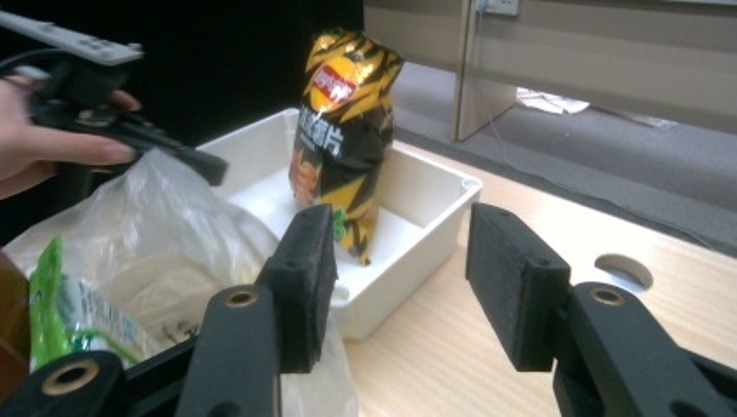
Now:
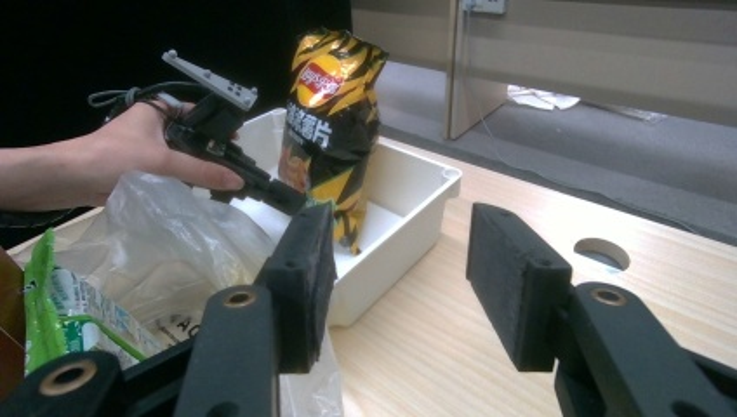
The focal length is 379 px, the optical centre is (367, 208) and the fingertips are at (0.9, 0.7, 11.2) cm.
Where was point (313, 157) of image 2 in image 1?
[324, 164]
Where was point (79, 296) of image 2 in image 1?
[86, 308]
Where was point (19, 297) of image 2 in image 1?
[25, 310]
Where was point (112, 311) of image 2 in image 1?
[119, 323]
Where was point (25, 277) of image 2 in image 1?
[30, 287]
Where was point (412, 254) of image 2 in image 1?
[427, 265]
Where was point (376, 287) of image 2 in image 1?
[390, 300]
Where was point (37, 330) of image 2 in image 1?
[43, 347]
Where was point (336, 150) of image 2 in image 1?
[347, 158]
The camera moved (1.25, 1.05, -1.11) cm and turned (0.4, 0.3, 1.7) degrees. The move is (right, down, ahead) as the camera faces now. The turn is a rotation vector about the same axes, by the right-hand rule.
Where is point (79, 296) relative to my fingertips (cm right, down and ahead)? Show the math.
In image 1: (86, 308)
Lens distortion: small
Corrected for the turn = (86, 308) rotated by (-0.4, -0.3, -1.7) degrees = (86, 320)
Disparity in y = 320 − 296 = 24 px
Pixels from centre = 320 − 208 = 112 px
Depth = (focal length × move down − pixels from centre × move ahead) ÷ disparity = (379 × 1.05 − 112 × (-1.11)) ÷ 24 = (397.95 − (-124.32)) ÷ 24 = 522.27 ÷ 24 = 21.8 cm
Right of the camera ≈ -16.8 cm
Down from the camera ≈ 5.1 cm
From the fingertips = (right, down, depth) − fingertips = (-16.8, 5.1, 21.8) − (0.9, 0.7, 11.2) = (-17.7, 4.4, 10.6) cm
Is that point where the fingertips would close? no
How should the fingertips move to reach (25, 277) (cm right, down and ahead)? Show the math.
In image 1: (30, 287)
Lens distortion: small
Corrected for the turn = (30, 287) rotated by (-0.4, -0.3, -1.7) degrees = (28, 300)
Disparity in y = 300 − 277 = 23 px
Pixels from centre = 300 − 208 = 92 px
Depth = (focal length × move down − pixels from centre × move ahead) ÷ disparity = (379 × 1.05 − 92 × (-1.11)) ÷ 23 = (397.95 − (-102.12)) ÷ 23 = 500.07 ÷ 23 = 21.7 cm
Right of the camera ≈ -19.8 cm
Down from the camera ≈ 4.0 cm
From the fingertips = (right, down, depth) − fingertips = (-19.8, 4.0, 21.7) − (0.9, 0.7, 11.2) = (-20.7, 3.3, 10.5) cm
Is that point where the fingertips would close? no
